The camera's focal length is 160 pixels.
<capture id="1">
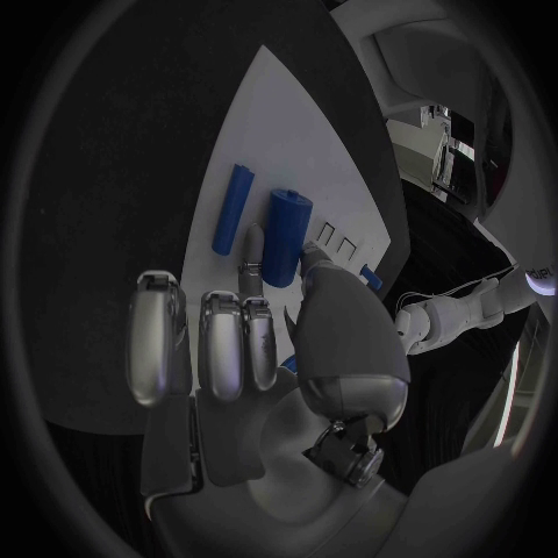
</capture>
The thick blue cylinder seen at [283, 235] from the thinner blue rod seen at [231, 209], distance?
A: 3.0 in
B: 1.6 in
B
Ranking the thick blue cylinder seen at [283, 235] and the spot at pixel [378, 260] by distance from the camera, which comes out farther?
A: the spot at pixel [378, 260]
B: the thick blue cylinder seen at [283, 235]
A
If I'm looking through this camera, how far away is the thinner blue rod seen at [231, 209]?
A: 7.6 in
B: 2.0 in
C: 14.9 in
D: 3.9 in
D
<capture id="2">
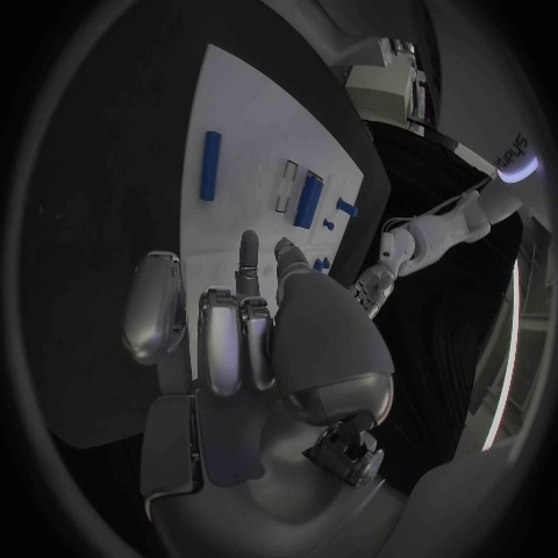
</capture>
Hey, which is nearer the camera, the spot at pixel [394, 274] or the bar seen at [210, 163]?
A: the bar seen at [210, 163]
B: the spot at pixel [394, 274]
A
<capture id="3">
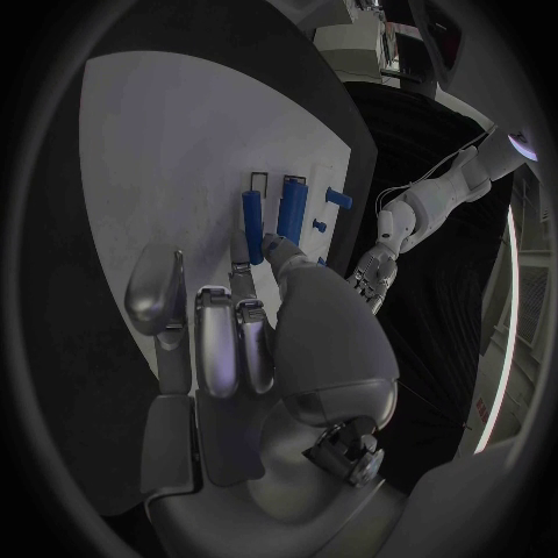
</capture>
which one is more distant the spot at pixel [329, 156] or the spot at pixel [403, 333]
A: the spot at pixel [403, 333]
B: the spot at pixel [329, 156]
A
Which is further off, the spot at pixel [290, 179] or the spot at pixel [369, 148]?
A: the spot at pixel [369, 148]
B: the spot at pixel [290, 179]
A
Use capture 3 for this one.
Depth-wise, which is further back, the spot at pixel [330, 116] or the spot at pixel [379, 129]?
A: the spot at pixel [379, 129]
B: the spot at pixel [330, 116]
A
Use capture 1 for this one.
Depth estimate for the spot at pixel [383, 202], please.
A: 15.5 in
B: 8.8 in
B
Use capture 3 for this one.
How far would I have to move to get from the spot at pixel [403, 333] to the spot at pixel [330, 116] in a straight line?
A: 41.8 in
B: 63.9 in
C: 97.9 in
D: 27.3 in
A
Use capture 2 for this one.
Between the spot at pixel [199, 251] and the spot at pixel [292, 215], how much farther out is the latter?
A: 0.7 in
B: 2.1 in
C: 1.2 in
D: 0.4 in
B
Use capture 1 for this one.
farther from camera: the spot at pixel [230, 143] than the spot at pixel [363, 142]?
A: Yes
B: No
B
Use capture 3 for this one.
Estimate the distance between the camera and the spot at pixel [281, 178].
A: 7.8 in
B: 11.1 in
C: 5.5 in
C
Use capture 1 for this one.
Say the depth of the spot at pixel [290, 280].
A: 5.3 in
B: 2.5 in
A
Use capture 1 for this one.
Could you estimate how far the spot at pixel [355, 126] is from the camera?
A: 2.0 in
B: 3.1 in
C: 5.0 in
C
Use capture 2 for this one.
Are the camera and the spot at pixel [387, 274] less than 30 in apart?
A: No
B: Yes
B
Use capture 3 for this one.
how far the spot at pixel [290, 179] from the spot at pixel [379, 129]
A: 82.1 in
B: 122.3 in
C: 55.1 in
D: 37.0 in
C
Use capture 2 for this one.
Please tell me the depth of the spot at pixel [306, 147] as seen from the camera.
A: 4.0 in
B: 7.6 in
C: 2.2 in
B
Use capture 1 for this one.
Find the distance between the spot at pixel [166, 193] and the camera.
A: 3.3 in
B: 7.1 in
A
